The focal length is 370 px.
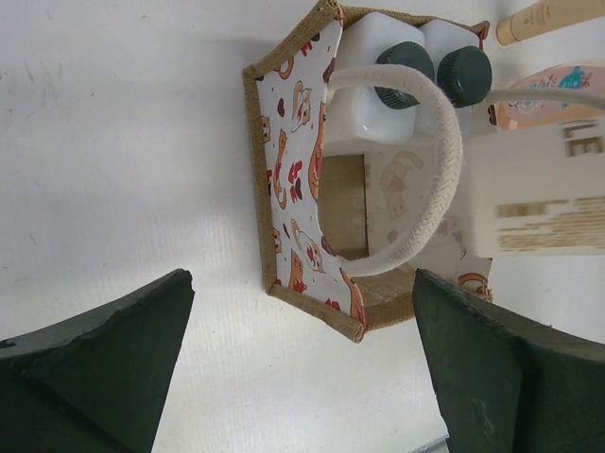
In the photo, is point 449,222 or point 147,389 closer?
point 147,389

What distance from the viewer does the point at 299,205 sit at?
26.4 cm

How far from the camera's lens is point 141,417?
0.103 m

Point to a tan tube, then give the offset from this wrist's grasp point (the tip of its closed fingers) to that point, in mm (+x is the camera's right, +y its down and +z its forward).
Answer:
[553, 18], offset (286, -260, 269)

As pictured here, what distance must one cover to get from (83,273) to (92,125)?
12.2 cm

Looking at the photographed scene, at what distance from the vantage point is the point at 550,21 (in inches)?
16.64

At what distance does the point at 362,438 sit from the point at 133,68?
1.541 ft

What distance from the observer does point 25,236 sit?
11.27 inches

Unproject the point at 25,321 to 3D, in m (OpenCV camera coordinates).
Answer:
(-0.222, 0.073, 0.292)

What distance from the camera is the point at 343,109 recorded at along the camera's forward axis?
0.222m

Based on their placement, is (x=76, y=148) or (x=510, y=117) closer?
(x=76, y=148)

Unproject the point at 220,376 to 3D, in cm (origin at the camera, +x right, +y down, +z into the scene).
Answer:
(-8.2, 14.5, 36.7)

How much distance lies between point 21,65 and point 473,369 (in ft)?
1.147

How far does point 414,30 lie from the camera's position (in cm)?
22.7

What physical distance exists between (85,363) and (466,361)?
93 millimetres

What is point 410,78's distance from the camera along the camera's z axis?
0.500 feet

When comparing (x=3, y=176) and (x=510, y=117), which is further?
(x=510, y=117)

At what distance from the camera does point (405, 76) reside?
0.509 feet
